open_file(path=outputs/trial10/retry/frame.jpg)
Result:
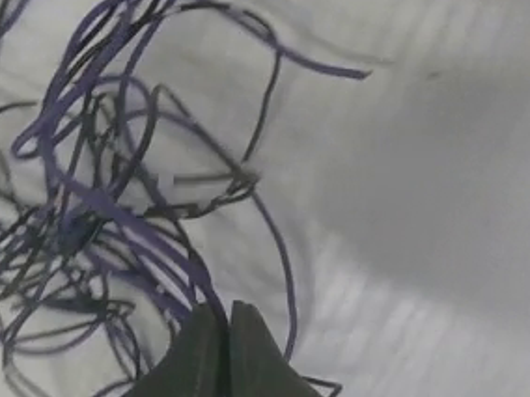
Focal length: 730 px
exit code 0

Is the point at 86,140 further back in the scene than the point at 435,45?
yes

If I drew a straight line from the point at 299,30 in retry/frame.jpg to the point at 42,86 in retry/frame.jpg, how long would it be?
around 8.0 cm

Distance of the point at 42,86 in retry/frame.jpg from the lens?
around 21.6 cm

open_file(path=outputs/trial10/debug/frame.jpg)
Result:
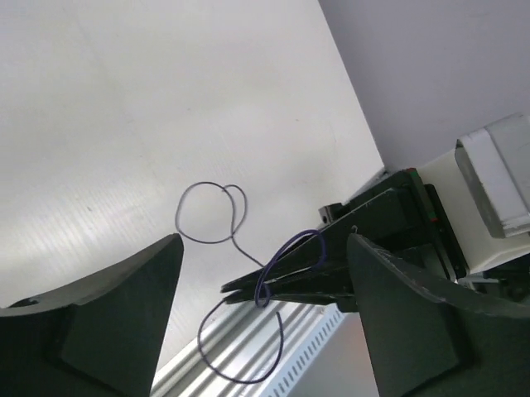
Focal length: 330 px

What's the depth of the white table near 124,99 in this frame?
around 39.1 cm

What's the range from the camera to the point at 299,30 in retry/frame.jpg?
around 19.3 cm

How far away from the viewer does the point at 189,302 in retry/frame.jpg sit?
around 21.4 cm

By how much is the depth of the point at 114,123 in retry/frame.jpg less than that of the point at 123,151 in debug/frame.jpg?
17.1 cm

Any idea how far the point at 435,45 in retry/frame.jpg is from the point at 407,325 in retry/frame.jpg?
around 7.5 cm

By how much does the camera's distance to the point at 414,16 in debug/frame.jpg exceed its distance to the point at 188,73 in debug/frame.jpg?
around 18.8 cm

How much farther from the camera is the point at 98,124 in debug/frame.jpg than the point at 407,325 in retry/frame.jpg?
16.9 cm

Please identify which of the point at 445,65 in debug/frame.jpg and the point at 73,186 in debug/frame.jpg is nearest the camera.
the point at 73,186 in debug/frame.jpg

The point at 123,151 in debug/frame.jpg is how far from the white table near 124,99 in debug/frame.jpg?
around 6.6 cm

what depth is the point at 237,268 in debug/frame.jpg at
around 45.5 cm

